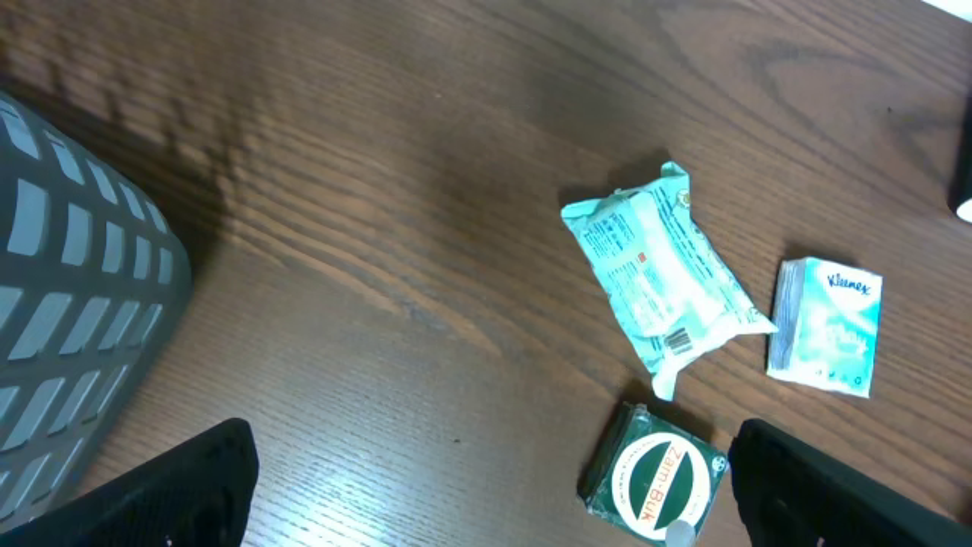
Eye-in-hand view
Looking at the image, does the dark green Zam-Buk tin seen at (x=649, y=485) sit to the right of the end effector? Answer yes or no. Yes.
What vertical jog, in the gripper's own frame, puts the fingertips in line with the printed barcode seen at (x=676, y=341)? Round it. 0.08m down.
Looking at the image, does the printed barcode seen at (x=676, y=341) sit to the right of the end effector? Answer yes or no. Yes.
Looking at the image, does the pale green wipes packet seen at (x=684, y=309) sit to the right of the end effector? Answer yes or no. Yes.
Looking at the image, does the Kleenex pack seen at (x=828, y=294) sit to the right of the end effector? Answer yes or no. Yes.
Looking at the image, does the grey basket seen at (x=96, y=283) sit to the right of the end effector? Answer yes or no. No.
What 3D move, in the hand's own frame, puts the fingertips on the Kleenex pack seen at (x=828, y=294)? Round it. 0.20m to the right; 0.06m down; 0.18m forward.
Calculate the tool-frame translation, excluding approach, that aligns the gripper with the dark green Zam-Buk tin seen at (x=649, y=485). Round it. 0.09m to the right; 0.15m down.
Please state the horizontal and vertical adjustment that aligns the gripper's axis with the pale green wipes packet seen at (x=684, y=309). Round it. 0.11m to the right; 0.06m down.
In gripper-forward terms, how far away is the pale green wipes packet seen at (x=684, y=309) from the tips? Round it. 0.17m.
